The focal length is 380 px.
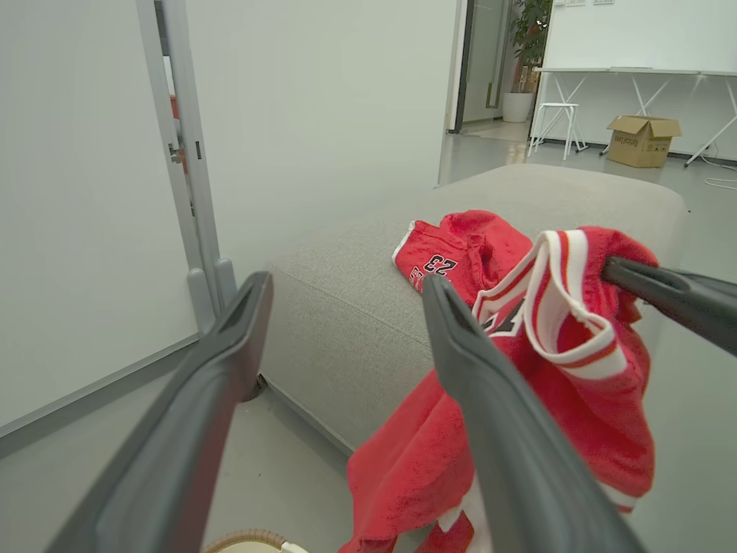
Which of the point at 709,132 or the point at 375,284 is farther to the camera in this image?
the point at 709,132

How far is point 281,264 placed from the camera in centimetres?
61.6

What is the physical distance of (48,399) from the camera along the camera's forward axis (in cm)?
63.4

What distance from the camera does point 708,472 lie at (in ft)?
2.19

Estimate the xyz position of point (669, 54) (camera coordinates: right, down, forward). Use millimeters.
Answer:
(2369, -1740, 2968)

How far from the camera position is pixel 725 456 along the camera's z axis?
69.7 cm

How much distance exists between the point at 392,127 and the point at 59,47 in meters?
0.86

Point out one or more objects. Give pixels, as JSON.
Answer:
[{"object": "hanging garment", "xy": [560, 384]}]

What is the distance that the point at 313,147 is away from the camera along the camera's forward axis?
93.9 cm

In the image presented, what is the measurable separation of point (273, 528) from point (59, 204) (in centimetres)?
61.1

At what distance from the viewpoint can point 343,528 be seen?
0.56 m

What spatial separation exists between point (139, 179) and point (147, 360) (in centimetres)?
38.4

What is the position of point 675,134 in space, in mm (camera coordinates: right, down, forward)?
(2266, -1051, 2837)

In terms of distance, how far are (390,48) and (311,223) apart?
0.55 metres

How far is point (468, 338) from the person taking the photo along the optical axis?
0.08m

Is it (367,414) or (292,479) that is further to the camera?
(292,479)

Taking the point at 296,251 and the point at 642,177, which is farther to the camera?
the point at 642,177

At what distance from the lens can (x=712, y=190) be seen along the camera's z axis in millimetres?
2476
